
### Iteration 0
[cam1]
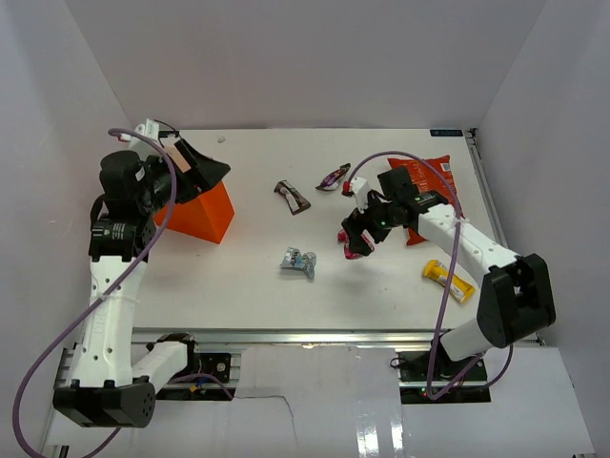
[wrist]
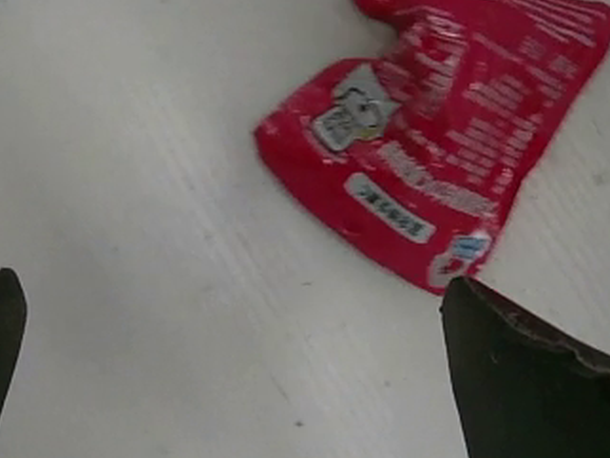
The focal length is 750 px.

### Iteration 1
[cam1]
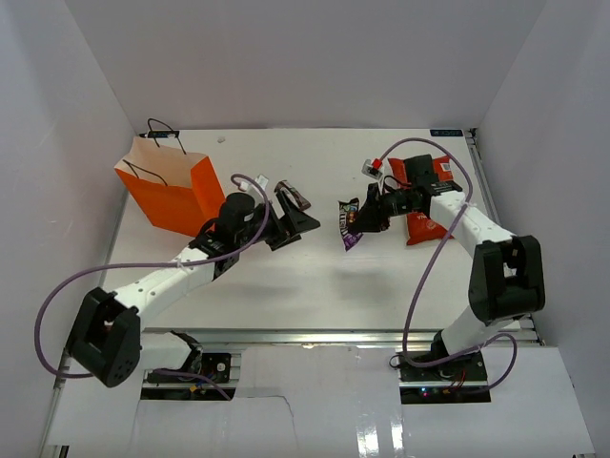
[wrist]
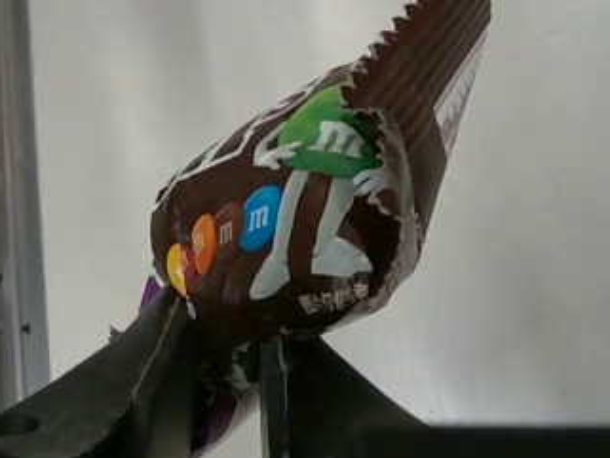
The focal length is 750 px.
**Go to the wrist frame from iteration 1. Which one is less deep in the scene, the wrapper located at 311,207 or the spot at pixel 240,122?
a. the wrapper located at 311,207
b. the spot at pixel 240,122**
a. the wrapper located at 311,207

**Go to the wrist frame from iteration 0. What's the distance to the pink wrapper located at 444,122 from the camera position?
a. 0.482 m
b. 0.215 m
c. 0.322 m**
b. 0.215 m

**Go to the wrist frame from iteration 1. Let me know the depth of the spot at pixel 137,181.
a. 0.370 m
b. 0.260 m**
a. 0.370 m

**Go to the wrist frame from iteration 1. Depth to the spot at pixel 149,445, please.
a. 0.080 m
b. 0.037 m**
a. 0.080 m

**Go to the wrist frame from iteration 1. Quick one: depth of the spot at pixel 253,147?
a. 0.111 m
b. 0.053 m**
a. 0.111 m

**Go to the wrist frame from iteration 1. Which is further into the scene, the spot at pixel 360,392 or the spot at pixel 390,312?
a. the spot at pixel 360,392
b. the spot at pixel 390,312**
b. the spot at pixel 390,312

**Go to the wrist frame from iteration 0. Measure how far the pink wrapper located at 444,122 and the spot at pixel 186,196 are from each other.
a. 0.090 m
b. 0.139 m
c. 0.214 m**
a. 0.090 m

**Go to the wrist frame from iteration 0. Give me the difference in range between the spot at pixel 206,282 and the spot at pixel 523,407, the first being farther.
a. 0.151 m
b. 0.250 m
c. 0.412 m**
a. 0.151 m

